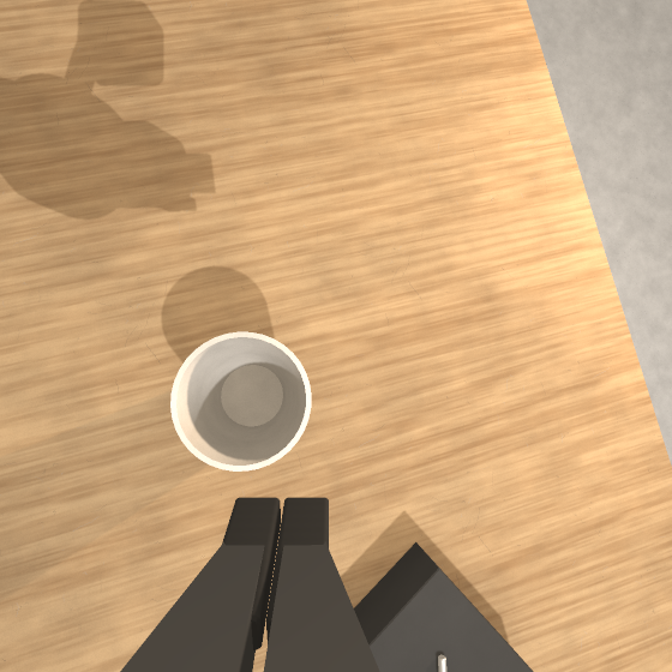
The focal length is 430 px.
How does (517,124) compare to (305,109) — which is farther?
(517,124)

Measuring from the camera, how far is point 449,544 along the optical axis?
33.7cm

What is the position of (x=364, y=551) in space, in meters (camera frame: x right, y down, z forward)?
(0.021, 0.164, 0.327)

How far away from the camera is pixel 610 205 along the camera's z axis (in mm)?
1233

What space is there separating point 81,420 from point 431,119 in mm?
371

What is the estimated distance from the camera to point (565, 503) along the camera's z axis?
0.35 meters

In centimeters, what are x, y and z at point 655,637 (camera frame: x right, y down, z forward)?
(26.1, 24.7, 35.1)

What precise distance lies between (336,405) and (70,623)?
0.24m

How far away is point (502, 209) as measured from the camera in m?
0.37

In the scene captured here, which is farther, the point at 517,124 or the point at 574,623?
the point at 517,124

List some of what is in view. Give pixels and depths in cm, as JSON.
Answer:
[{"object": "box", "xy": [430, 623], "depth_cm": 28.0}, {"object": "cup", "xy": [240, 401], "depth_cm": 32.3}]

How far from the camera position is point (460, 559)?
336mm

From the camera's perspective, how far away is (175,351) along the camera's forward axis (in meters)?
0.32

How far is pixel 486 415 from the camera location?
35.2 cm

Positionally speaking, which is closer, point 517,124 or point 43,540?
point 43,540

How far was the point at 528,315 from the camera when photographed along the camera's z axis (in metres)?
0.37

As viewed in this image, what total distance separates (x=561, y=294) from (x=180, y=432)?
0.33m

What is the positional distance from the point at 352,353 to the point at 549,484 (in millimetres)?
195
